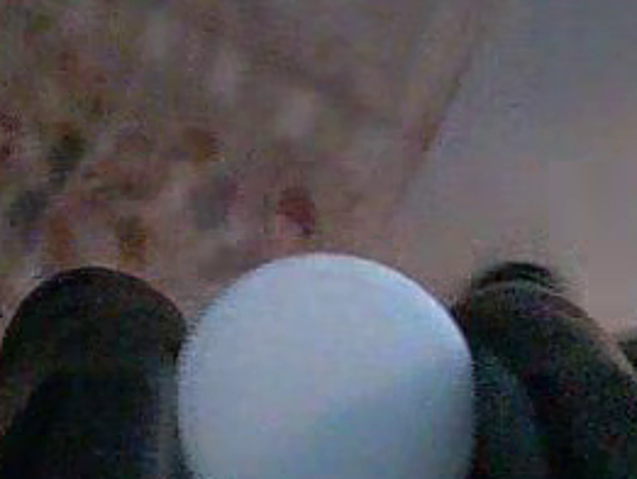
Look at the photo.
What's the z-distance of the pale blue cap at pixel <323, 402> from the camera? 8.6 cm
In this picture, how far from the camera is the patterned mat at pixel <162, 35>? 68.8 cm
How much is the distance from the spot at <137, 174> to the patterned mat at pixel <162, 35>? 9.7 cm
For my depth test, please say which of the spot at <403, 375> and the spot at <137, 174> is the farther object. the spot at <137, 174>
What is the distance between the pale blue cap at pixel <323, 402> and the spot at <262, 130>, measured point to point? 61.1 cm
